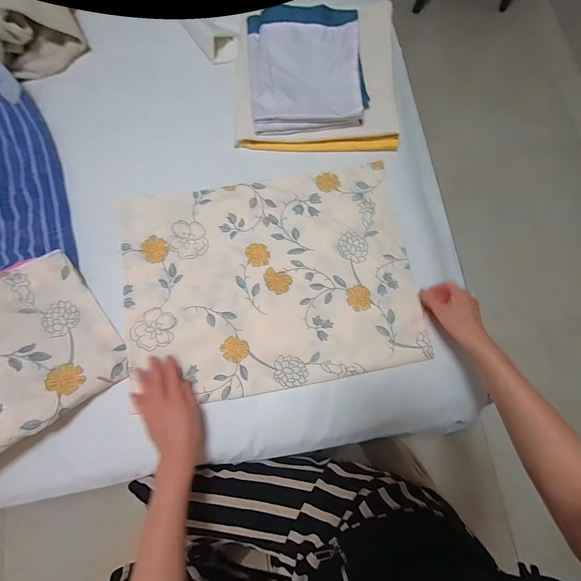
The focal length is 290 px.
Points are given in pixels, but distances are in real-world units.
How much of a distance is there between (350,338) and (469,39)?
81.58 inches

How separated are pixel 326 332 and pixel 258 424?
0.202 meters

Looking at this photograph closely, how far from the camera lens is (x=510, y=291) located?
1.275 m

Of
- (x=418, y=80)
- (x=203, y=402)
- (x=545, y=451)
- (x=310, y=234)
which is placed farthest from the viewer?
(x=418, y=80)

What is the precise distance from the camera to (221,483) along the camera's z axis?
496mm

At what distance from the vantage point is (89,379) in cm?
49.7

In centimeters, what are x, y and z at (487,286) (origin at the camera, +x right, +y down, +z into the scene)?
(91.3, -1.9, 134.5)

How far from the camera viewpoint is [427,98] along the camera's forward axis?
1800 mm

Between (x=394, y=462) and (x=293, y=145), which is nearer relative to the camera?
(x=293, y=145)

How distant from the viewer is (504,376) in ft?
1.368

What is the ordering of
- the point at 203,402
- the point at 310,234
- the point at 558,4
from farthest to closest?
1. the point at 558,4
2. the point at 310,234
3. the point at 203,402

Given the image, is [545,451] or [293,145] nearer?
[545,451]

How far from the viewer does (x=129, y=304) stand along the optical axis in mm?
549

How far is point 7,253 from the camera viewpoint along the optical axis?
0.560 metres

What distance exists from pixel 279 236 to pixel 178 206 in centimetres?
21.4

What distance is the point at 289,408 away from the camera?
1.675ft

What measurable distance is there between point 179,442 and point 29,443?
31.1 centimetres

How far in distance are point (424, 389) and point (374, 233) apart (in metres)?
0.308

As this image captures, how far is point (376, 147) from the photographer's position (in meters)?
0.622

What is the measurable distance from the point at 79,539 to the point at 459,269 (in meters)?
1.546

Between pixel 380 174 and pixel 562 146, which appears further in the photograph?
pixel 562 146

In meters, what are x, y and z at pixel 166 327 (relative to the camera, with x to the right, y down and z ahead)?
(-0.230, 0.068, 0.539)

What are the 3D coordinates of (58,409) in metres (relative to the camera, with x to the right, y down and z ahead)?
(-0.375, 0.193, 0.470)
